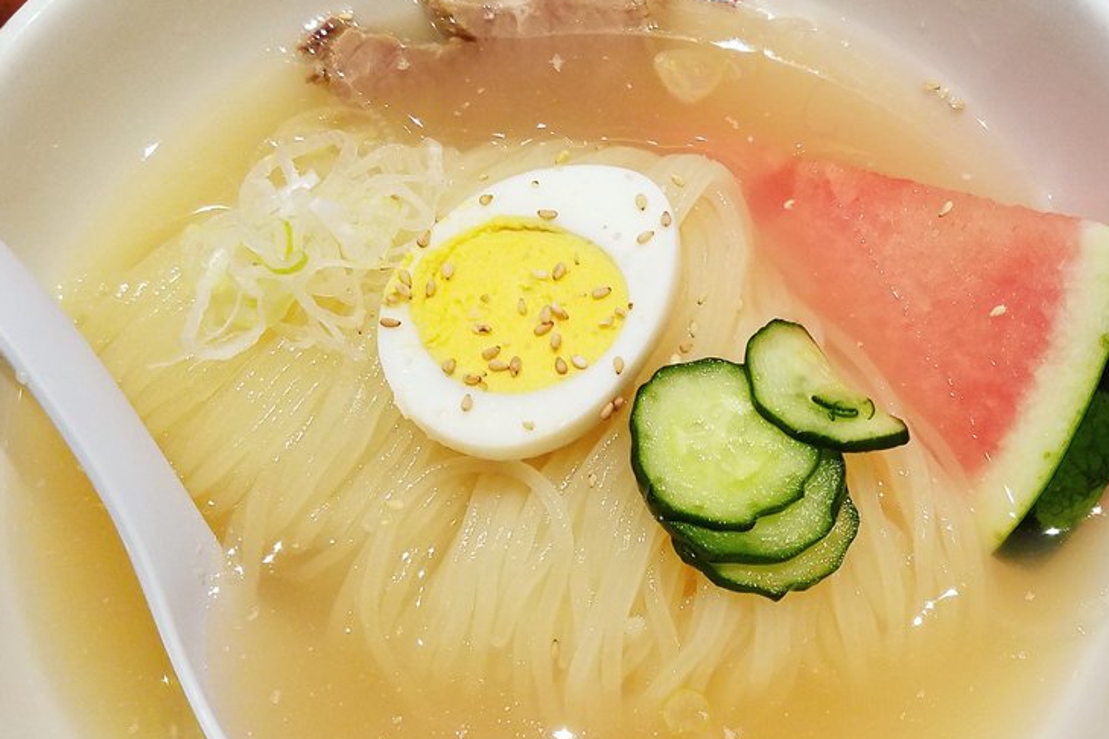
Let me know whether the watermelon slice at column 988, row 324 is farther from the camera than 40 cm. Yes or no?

No

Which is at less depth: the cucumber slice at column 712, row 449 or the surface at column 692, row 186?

The cucumber slice at column 712, row 449

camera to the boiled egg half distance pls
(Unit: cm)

24.2 cm

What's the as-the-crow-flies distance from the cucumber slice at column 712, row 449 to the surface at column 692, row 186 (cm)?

6.4 cm

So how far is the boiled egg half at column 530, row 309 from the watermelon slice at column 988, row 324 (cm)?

7.7 cm

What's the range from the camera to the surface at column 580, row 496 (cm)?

24.3 cm

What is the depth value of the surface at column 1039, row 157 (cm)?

25.6 cm

